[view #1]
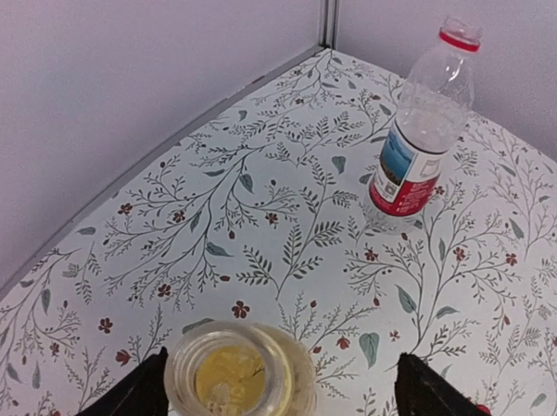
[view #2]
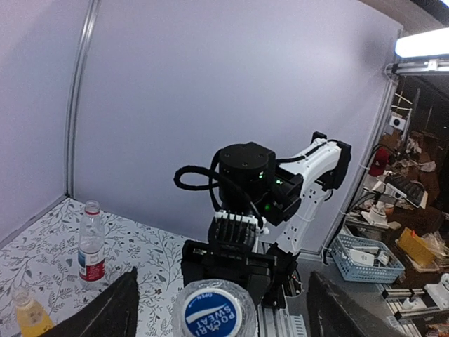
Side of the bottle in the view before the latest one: right.
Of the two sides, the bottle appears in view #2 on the left.
